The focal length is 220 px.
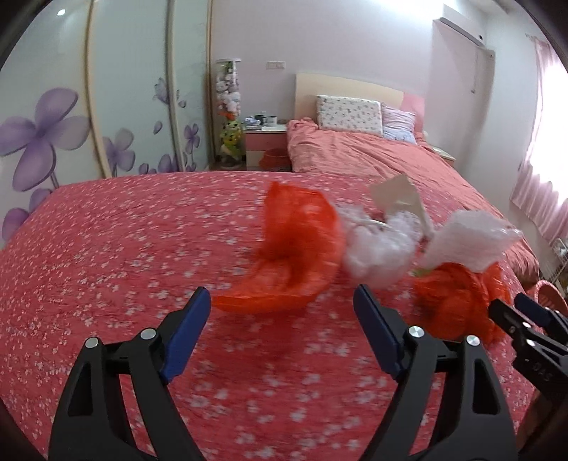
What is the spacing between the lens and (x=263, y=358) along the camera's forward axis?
6.40 inches

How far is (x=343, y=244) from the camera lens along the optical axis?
196mm

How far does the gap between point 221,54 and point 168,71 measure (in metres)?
0.938

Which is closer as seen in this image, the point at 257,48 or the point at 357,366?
the point at 357,366

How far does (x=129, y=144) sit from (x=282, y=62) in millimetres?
1713

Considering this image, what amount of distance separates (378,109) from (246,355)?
235.7 cm

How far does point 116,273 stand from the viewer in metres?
0.214

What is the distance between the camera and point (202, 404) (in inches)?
4.88

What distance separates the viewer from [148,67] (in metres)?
0.850

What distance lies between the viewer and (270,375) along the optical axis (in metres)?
0.151

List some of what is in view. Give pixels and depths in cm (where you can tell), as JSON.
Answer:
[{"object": "wardrobe", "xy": [89, 106]}, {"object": "red flowered cover", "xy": [107, 266], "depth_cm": 22.1}, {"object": "crumpled orange plastic bag", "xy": [295, 248], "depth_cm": 20.5}]

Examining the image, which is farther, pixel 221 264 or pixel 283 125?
pixel 283 125

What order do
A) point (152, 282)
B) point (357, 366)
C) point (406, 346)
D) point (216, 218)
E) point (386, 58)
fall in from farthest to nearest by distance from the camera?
point (386, 58), point (216, 218), point (152, 282), point (357, 366), point (406, 346)

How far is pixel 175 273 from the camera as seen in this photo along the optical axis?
0.227m

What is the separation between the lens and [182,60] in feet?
3.818

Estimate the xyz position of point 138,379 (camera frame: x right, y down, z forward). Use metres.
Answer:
(-0.044, 0.045, 0.045)

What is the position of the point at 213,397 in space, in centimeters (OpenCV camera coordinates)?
(-5.5, 13.0, 13.0)

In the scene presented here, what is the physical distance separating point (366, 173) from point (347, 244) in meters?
1.027
